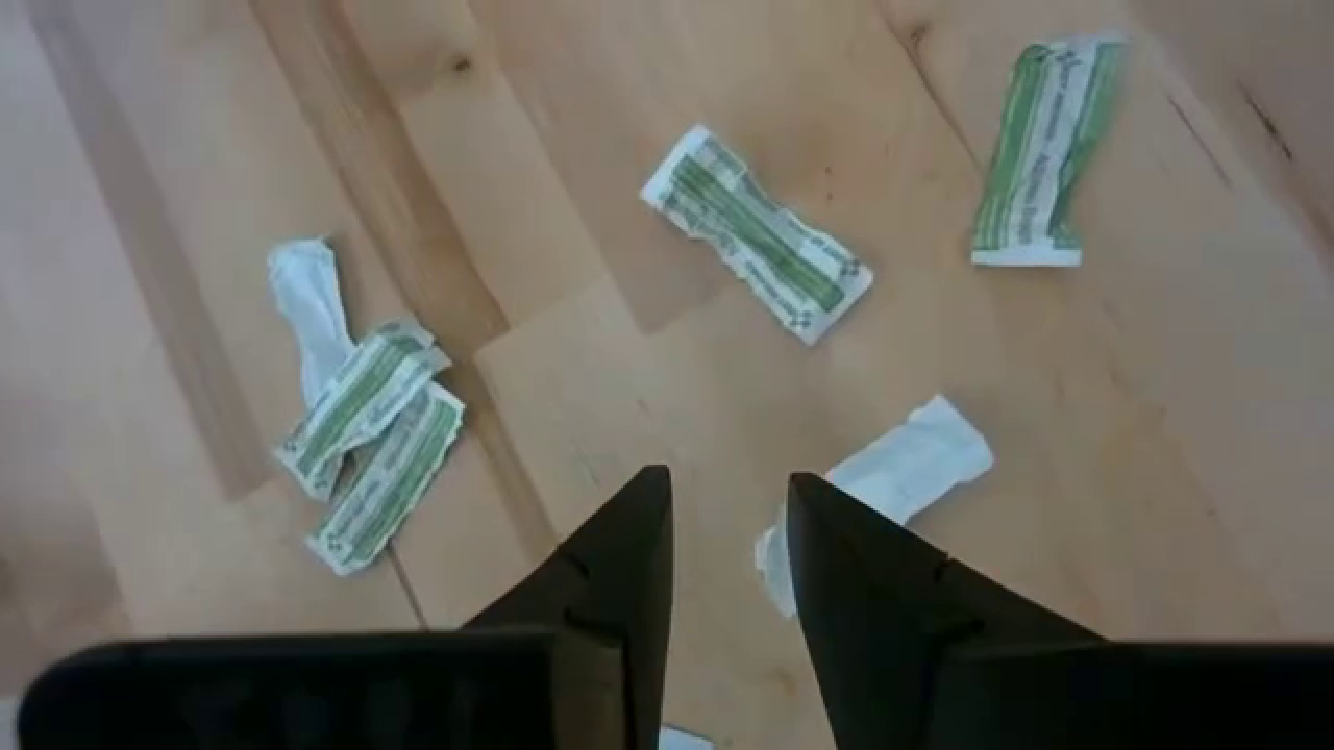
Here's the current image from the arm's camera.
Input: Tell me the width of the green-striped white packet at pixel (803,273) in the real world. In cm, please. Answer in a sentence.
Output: The span of the green-striped white packet at pixel (803,273) from edge to edge is 1.8 centimeters.
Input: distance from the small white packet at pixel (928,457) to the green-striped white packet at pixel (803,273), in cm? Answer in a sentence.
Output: Taking depth into account, the small white packet at pixel (928,457) and the green-striped white packet at pixel (803,273) are 5.1 centimeters apart.
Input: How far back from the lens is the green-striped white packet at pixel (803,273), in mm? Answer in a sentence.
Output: Looking through the camera, the green-striped white packet at pixel (803,273) is about 161 millimeters away.
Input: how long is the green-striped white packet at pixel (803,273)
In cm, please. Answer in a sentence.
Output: At full length, the green-striped white packet at pixel (803,273) measures close to 5.7 centimeters.
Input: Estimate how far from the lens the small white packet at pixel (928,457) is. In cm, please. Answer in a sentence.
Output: The small white packet at pixel (928,457) appears at a camera distance of 15.2 centimeters.
